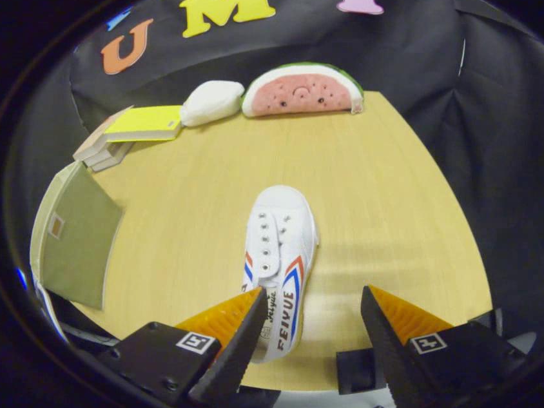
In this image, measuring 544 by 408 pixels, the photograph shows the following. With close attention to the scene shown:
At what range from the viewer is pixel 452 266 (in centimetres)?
17.0

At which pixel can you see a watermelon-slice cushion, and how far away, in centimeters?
(301, 93), 41.7 centimeters

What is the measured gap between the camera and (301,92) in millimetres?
415

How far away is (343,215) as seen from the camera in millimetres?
264

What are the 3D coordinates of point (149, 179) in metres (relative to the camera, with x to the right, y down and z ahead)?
(-0.304, -0.067, 0.439)

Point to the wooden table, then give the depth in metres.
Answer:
[388,196], 0.266 metres

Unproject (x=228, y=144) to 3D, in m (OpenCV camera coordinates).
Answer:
(-0.104, -0.154, 0.450)

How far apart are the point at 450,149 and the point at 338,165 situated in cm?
66.1

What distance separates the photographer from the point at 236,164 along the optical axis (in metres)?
0.39

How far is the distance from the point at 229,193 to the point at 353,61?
655 mm

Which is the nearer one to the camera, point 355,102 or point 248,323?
point 248,323

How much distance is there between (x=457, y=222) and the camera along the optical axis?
205 mm

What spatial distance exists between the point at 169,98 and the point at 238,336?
91.9cm

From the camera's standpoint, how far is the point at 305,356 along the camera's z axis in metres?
0.16

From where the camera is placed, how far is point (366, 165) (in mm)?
317

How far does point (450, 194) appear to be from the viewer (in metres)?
0.24

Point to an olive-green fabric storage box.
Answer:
(77, 241)

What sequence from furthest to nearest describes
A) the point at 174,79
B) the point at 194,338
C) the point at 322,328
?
the point at 174,79 → the point at 322,328 → the point at 194,338

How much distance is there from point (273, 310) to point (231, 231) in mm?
148

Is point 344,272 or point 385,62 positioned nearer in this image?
point 344,272
